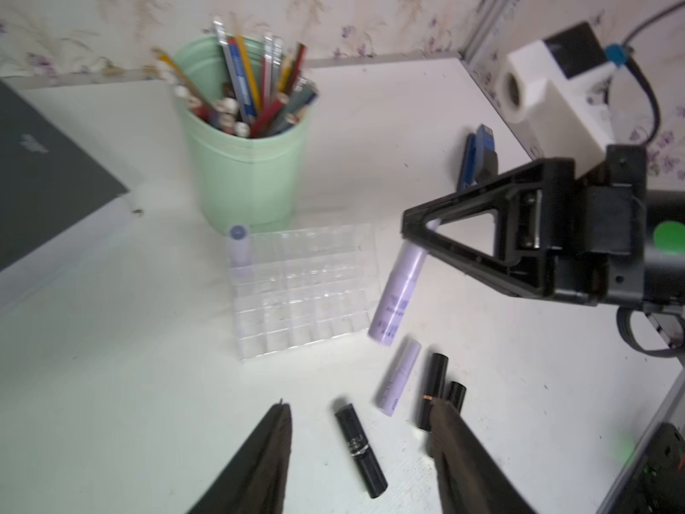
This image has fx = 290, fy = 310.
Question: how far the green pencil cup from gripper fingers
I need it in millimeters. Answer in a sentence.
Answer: The green pencil cup is 193 mm away.

